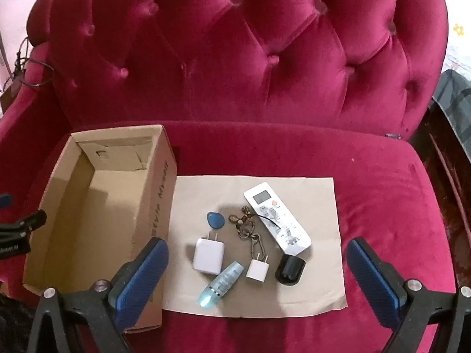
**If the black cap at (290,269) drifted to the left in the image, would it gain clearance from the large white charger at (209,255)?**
no

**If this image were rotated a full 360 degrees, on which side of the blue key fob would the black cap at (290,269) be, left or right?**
right

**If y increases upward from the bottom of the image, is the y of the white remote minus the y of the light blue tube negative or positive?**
positive

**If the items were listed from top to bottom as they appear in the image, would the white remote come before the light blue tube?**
yes

